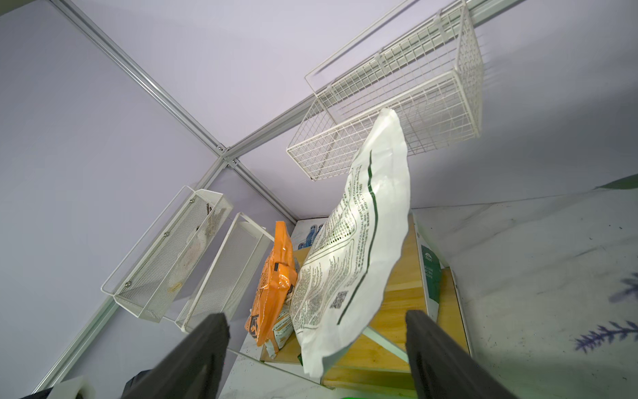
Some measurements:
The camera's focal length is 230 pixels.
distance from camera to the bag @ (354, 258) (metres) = 0.177
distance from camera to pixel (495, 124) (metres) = 0.392
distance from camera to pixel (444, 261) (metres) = 0.467
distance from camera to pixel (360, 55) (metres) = 0.388
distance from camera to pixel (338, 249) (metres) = 0.218
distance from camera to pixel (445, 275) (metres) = 0.462
